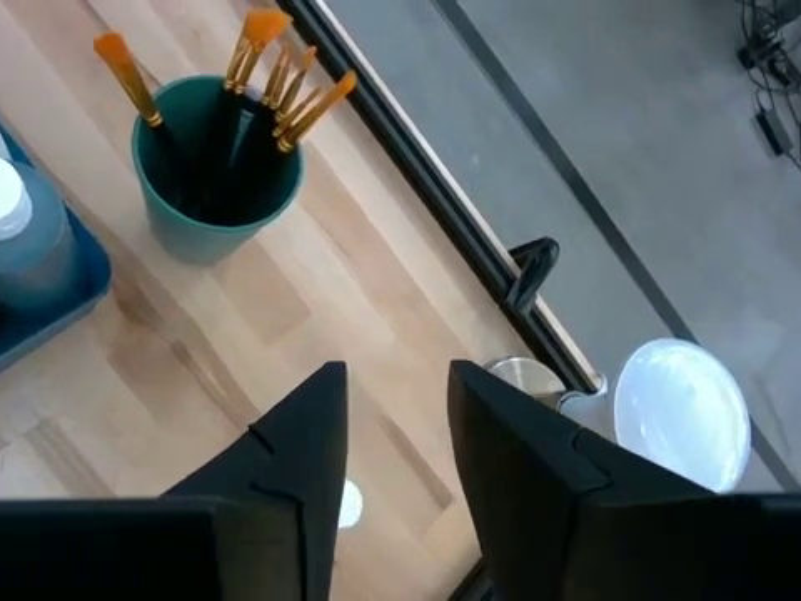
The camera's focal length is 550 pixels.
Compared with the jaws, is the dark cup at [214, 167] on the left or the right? Left
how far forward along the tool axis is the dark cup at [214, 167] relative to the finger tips 234 millimetres
